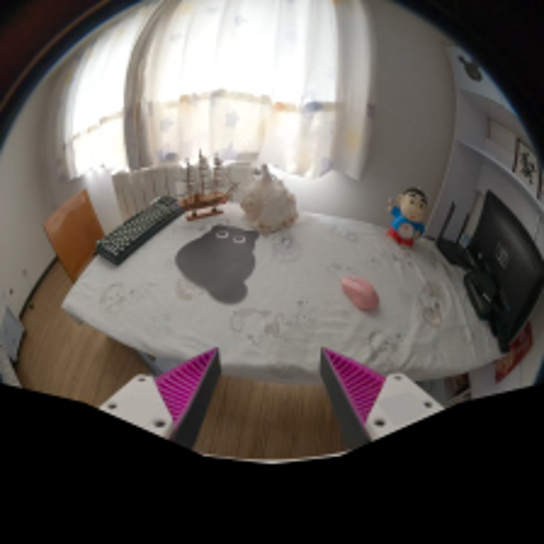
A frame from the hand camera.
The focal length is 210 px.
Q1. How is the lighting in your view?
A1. Bright daylight from the window, slightly overexposed there.

Q2. Give the depth of the dark keyboard at <139, 227> relative to the camera.
A2. Around 564 millimetres.

Q3. Not the pixel distance, the real one: how far is the point at <268, 205> from the spot at <397, 341>?
A3. Around 515 millimetres.

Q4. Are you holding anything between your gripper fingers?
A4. No, they're empty.

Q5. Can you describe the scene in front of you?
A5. I see a table covered with a pale patterned cloth, standing near a bright curtained window. On it are a keyboard, a model sailing ship, a whitish shell-like object, a gray character-shaped mat, a pink mouse, a cartoon figurine and a black monitor. My two gripper fingers with magenta ribbed pads are in the foreground.

Q6. Depth to the blue figurine at <409, 222>, please.
A6. Around 626 millimetres.

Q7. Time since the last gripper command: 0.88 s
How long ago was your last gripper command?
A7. My last gripper command was 0.88 s ago.

Q8. Give me the depth of the pink mouse at <363, 295>.
A8. Around 461 millimetres.

